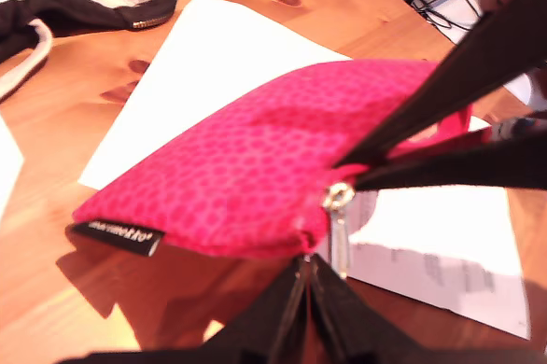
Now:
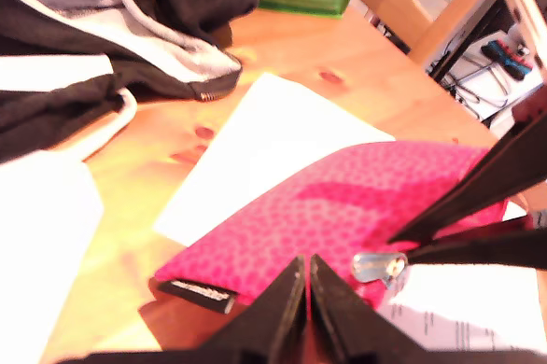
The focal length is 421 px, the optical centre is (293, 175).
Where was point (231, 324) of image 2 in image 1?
on the gripper
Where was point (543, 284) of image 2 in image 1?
[515, 204]
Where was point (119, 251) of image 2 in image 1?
[44, 207]
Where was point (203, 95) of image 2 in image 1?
[135, 23]
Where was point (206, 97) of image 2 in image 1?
[139, 25]
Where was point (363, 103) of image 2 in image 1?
[323, 25]
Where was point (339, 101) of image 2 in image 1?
[292, 24]
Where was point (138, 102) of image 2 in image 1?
[56, 34]
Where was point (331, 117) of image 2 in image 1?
[288, 43]
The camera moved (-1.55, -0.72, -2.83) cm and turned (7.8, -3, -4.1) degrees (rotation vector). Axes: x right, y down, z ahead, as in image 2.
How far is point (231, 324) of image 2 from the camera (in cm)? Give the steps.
Same point in image 1: it moves with the camera, so can't triangulate
Depth ≈ 8.9 cm
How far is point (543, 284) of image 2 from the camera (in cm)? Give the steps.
Same point in image 1: (515, 204)
Lens distortion: small
Corrected for the turn = (515, 204) rotated by (-7.8, 3, 4.1) degrees = (544, 282)
Parallax in y = 282 - 284 = -2 px, too small to triangulate
Depth ≈ 37.3 cm
